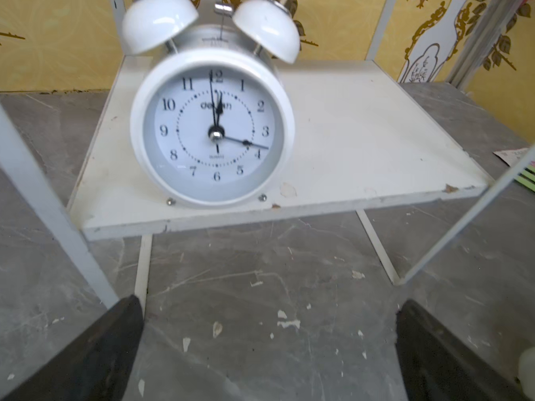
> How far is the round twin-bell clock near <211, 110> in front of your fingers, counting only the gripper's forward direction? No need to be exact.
Roughly 0.06 metres
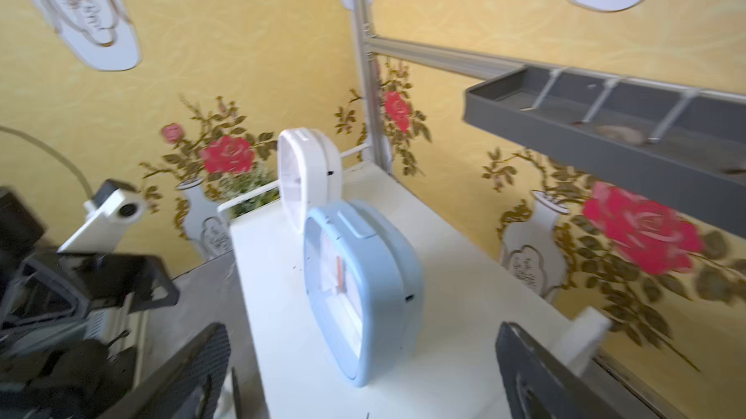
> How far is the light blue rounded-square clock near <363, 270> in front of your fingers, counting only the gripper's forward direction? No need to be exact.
Roughly 0.03 metres
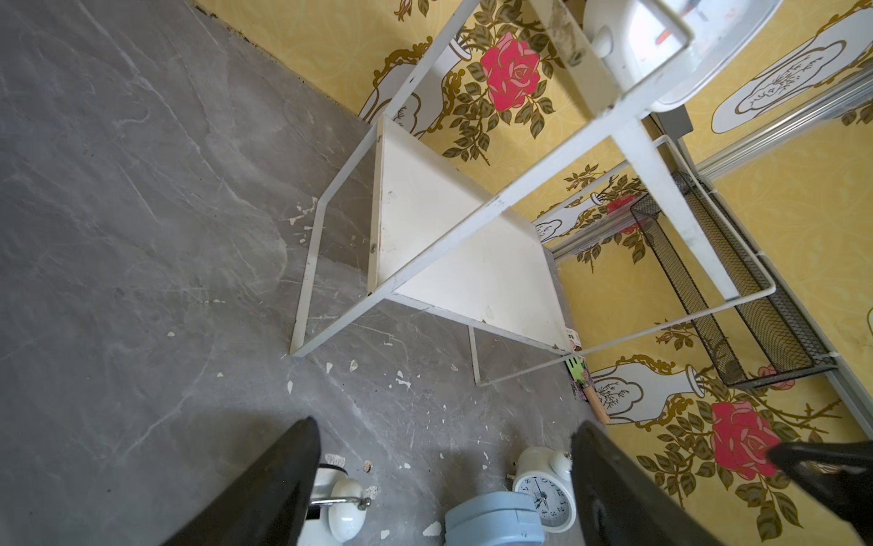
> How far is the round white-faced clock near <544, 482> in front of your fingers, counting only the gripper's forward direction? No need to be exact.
Roughly 0.17 metres
